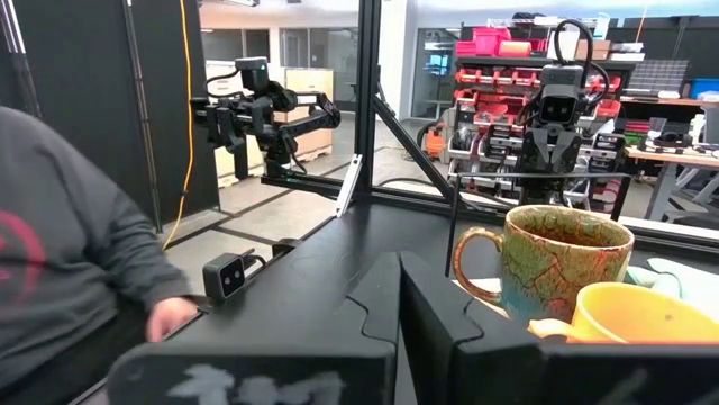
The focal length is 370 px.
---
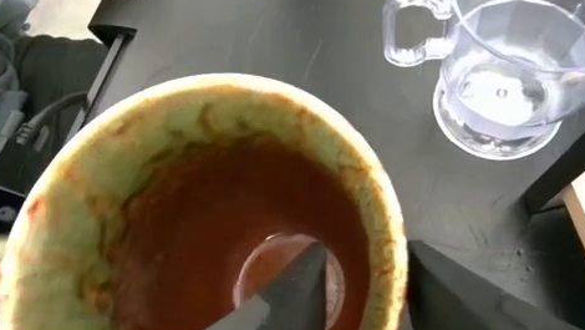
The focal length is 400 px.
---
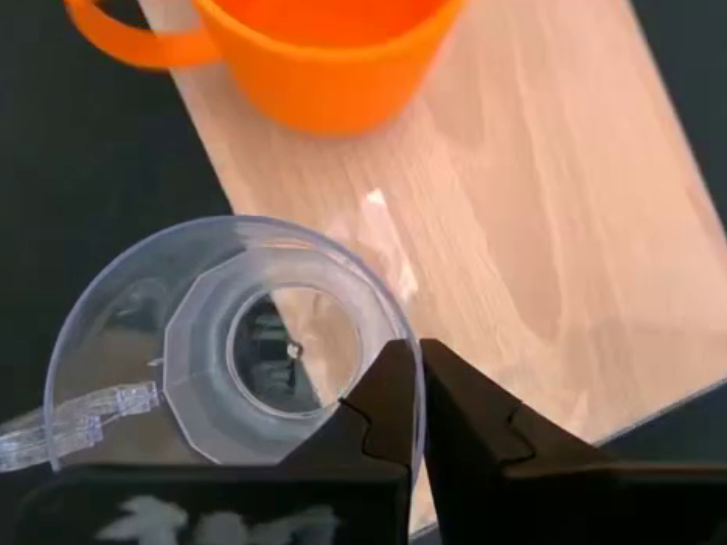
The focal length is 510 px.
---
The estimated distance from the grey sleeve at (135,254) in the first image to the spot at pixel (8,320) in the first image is 18.0 cm.
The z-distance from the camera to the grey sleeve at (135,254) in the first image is 64.3 cm.
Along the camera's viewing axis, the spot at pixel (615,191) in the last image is 22.0 cm out.
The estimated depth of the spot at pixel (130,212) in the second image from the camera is 13.2 cm.
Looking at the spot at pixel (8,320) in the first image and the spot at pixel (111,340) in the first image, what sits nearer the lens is the spot at pixel (8,320) in the first image.
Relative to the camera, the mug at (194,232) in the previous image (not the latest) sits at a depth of 15.5 cm.
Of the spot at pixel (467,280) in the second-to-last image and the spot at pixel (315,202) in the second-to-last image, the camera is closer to the spot at pixel (467,280) in the second-to-last image.
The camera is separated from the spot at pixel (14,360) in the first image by 52.4 cm.
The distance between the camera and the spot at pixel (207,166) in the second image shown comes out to 14.0 cm.
